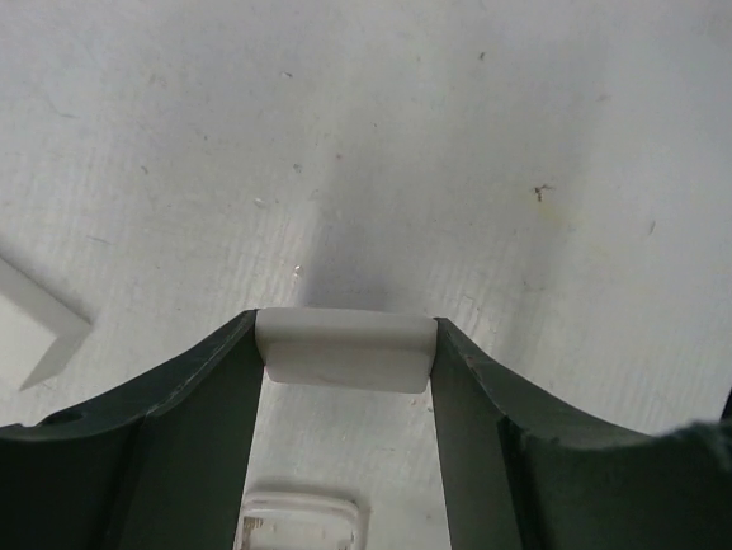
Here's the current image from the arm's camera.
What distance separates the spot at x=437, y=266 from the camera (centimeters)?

21.0 cm

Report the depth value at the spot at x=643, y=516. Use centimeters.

4.2 cm

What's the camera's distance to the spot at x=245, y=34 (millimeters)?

203 mm

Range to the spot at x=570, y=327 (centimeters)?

21.3 cm

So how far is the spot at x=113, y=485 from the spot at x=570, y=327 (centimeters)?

19.2 cm

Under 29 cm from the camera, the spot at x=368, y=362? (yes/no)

yes

